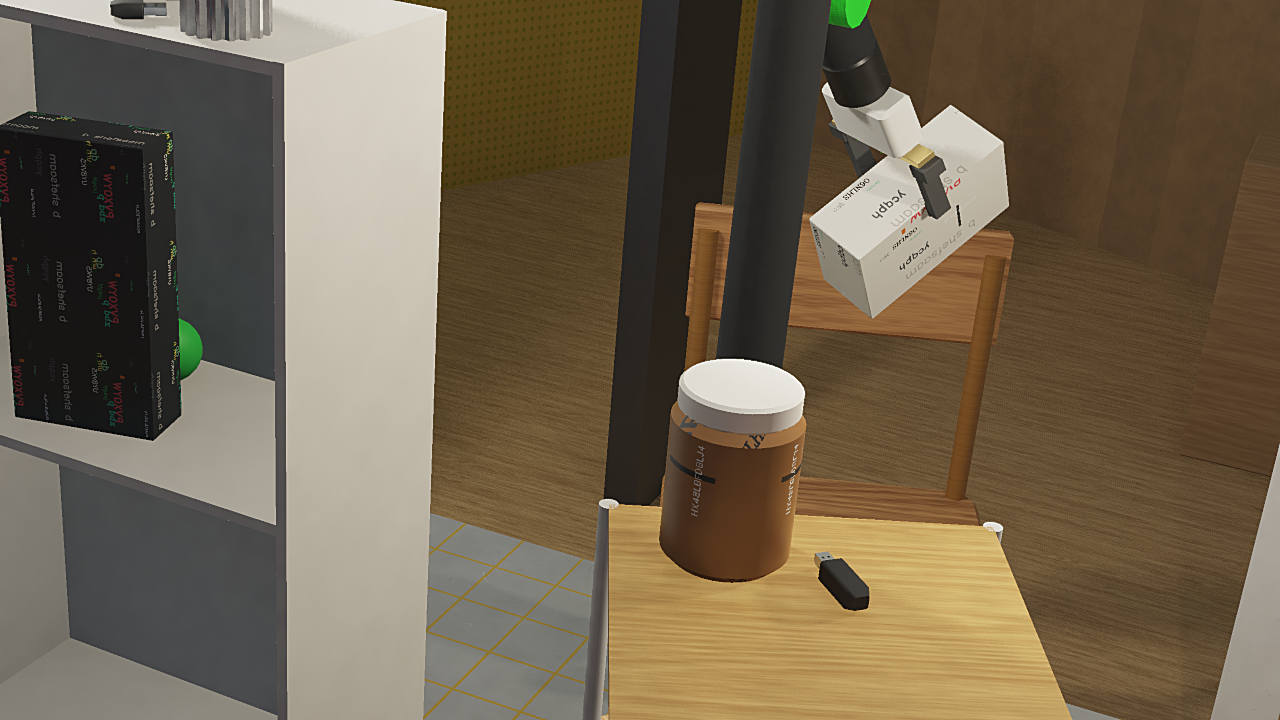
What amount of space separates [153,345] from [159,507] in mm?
236

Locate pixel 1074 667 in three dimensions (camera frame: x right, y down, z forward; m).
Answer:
(0.725, 0.513, 2.921)

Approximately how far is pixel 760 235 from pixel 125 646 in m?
0.566

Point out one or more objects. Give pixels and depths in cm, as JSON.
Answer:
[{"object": "plug", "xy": [136, 9], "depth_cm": 93.3}, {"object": "jar", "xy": [732, 470], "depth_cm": 89.7}]

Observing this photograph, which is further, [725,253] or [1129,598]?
[1129,598]

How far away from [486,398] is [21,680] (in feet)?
7.946

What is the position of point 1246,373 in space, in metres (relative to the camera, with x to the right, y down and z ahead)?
(1.242, 0.028, 3.586)

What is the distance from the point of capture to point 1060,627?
303.4cm

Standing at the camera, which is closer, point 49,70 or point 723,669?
point 723,669

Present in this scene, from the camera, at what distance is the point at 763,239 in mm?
1226

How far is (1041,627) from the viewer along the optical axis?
3.029m

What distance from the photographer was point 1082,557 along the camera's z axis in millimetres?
3268

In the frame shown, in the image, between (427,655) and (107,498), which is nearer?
(107,498)

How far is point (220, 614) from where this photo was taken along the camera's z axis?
1.259 meters

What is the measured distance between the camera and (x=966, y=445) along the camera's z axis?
2.407 metres

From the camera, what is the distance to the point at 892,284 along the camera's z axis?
1.543 m

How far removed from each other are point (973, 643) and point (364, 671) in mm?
412

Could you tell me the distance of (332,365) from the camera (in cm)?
98.9
